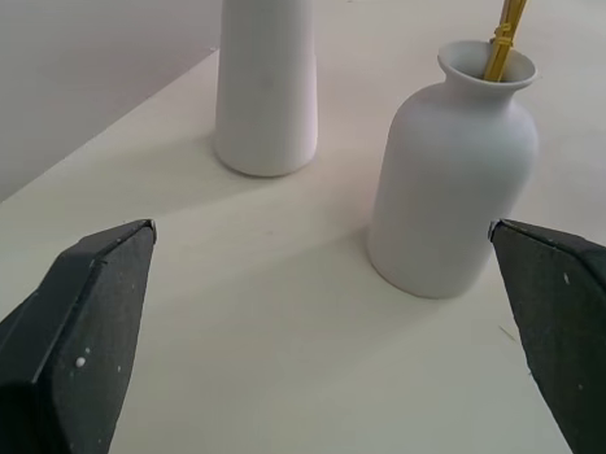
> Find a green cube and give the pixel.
Green cube not found.
> How far from the camera would you say the point at [502, 166] is?
258 millimeters.
> Point to a tall vase.
[266, 70]
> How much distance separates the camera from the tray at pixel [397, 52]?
Not in this picture.
> Find the round vase. Give the pixel, then the depth in mm.
[453, 187], 264 millimeters
> The point at [280, 109] closer than 140 millimeters to the lens?
No.
